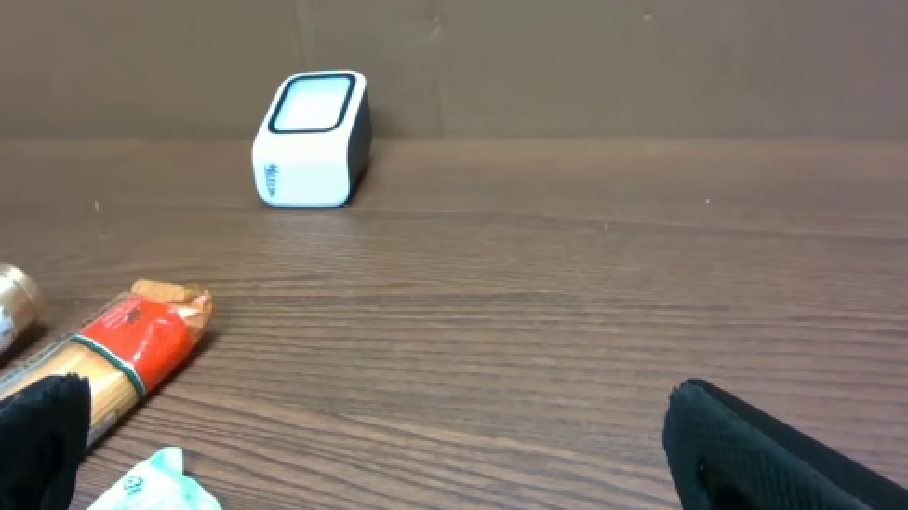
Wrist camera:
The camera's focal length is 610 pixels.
From the hand's current position, the white barcode scanner seen at (311, 147) is to the left.
Measured along the approach axis, the fingertips are short of the white barcode scanner seen at (311, 147) by 16.3 in.
